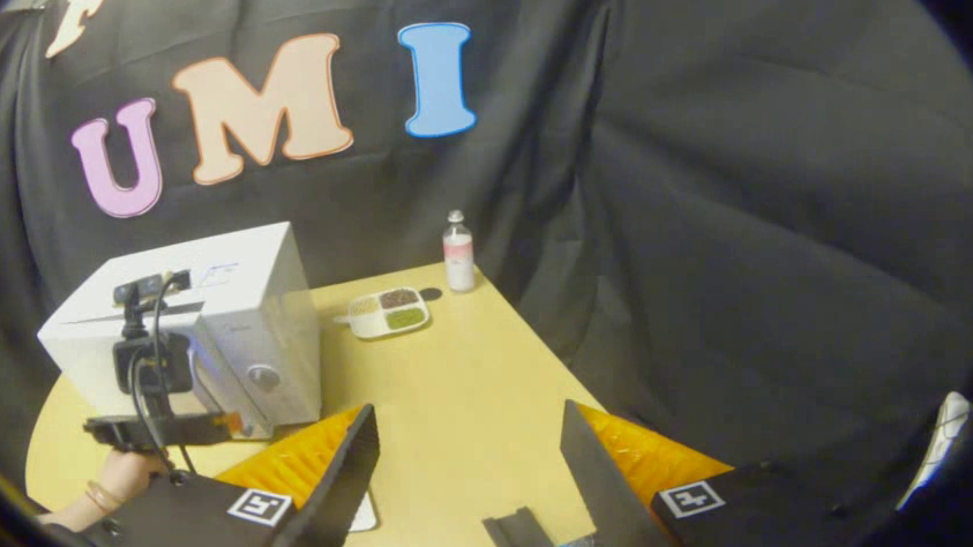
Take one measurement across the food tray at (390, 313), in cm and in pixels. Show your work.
Actual span ≈ 15.9 cm
Edges: (348, 323), (423, 304)
Span in pixels = √((423 - 348)² + (323 - 304)²) = 77 px
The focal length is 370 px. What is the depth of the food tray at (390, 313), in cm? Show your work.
Depth = focal length · actual span / span in pixels = 370 · 15.9 / 77 = 76.4 cm
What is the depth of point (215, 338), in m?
0.353
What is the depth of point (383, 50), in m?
0.625
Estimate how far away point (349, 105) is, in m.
0.664
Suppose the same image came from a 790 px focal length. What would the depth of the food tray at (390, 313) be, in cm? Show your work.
Depth = focal length · actual span / span in pixels = 790 · 15.9 / 77 = 163.1 cm
